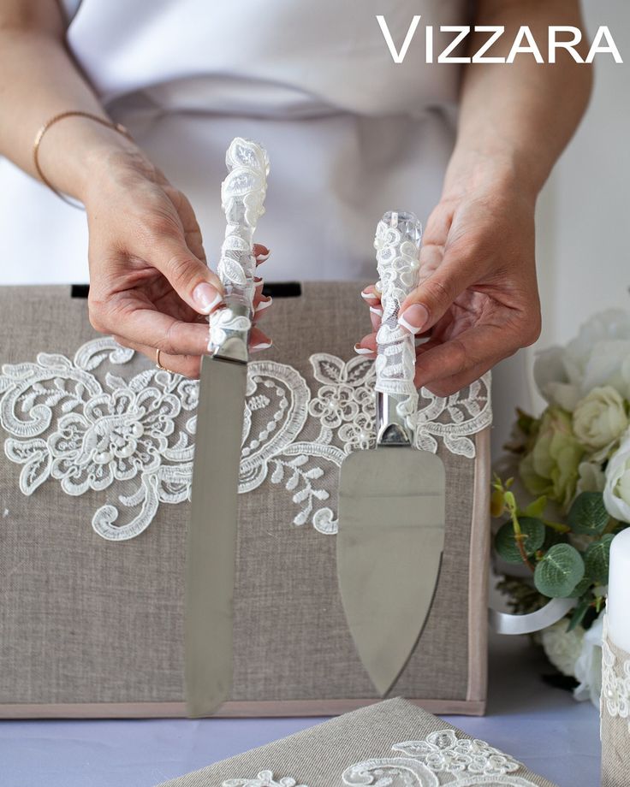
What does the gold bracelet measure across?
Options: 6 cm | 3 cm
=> 6 cm
